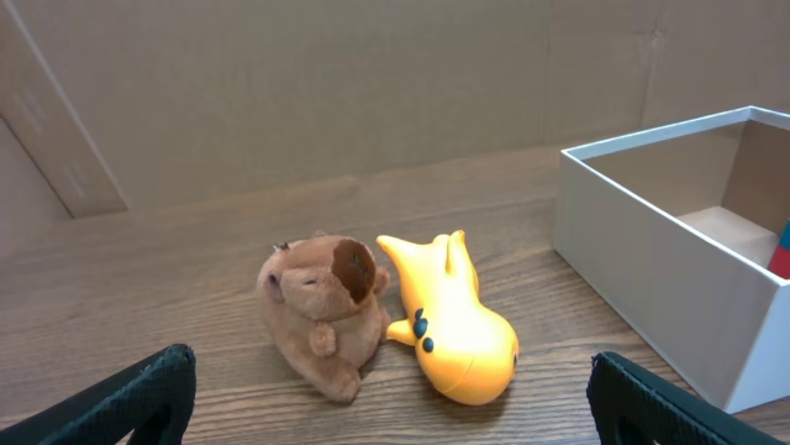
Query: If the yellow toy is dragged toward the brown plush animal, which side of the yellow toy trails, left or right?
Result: right
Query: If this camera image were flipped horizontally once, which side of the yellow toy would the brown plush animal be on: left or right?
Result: right
